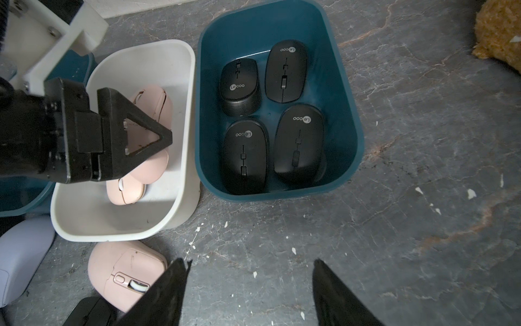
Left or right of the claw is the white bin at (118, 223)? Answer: Left.
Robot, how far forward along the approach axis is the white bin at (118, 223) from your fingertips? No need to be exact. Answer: 5 in.
